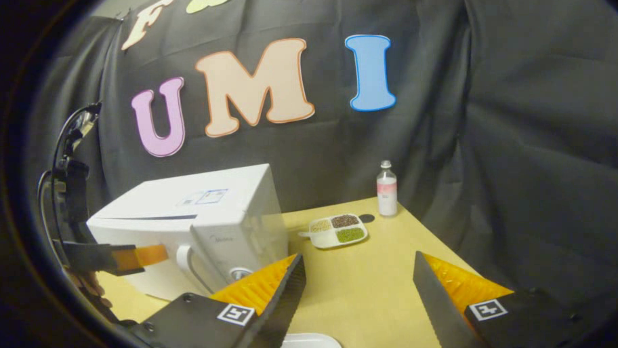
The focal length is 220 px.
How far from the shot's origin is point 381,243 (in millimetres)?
503

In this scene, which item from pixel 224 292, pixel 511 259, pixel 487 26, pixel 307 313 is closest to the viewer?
pixel 224 292

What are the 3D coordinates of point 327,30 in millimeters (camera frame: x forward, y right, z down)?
(558, 29, -526)

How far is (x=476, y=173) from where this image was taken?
620 mm

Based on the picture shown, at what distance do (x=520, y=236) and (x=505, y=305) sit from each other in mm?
738

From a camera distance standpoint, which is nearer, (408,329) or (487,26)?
(408,329)

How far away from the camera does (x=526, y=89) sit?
0.33m

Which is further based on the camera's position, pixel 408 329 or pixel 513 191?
pixel 513 191

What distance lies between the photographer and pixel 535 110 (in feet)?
1.05

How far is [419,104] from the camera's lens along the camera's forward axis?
0.63 metres

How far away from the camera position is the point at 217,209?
0.986ft

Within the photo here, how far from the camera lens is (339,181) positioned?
73.9cm

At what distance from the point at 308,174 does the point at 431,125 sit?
0.48 m

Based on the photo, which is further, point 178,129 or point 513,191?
point 178,129

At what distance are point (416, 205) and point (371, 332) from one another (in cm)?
63.1

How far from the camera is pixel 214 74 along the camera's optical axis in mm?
601

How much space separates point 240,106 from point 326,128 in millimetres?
295

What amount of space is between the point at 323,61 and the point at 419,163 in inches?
20.77

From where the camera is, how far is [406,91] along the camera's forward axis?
2.064 ft

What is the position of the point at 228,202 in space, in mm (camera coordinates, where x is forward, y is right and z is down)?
(323, -128, 50)

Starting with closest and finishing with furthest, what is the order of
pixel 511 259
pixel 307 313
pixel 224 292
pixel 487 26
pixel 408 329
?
pixel 224 292 → pixel 408 329 → pixel 307 313 → pixel 487 26 → pixel 511 259

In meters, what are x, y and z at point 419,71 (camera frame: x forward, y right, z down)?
(0.593, 0.360, -0.403)

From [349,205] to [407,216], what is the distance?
0.694 feet
